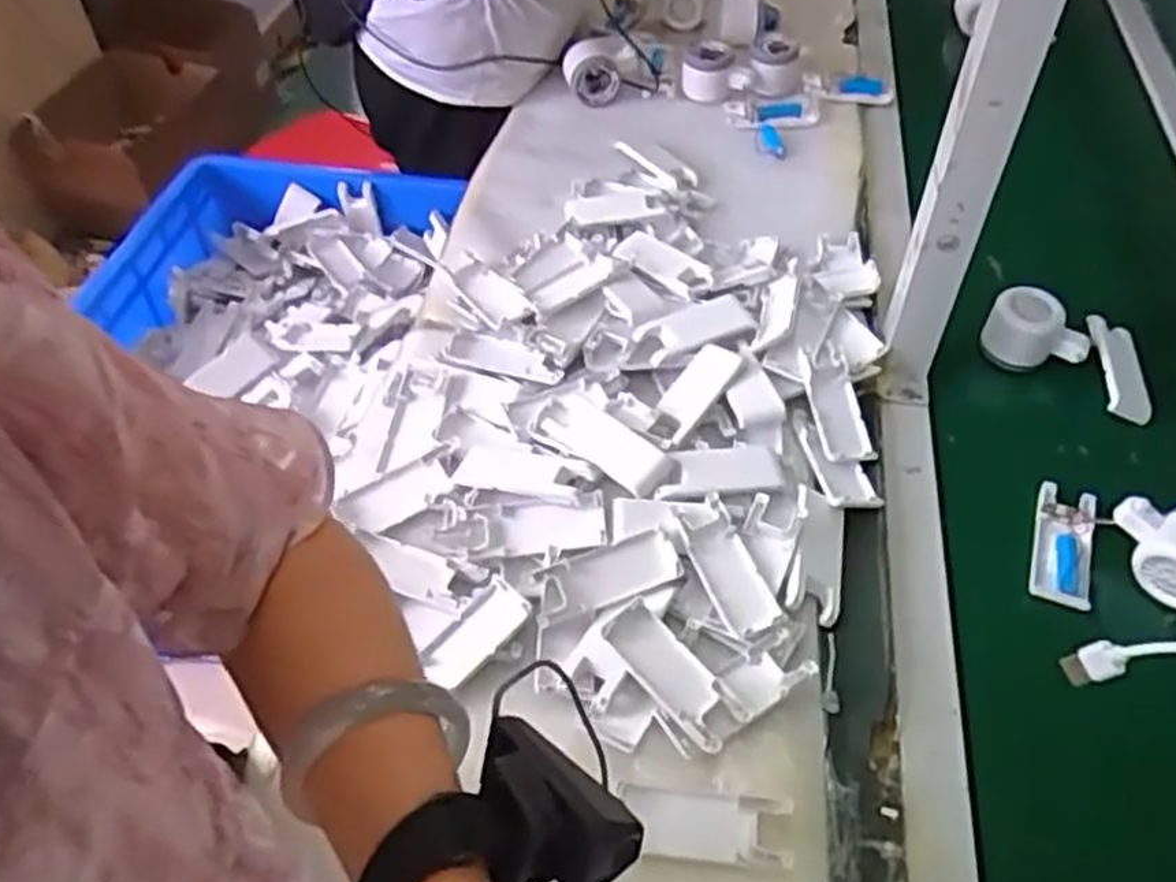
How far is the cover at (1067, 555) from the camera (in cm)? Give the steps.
Edges: (1054, 483), (1044, 601)
Physical size ≈ 8.8 cm
Size in pixels = sqrt((1054 - 1044)^2 + (601 - 483)^2) = 118 px
Focal length ≈ 930 px
Depth = focal length * physical size / size in pixels = 930 * 8.8 / 118 = 69.4 cm
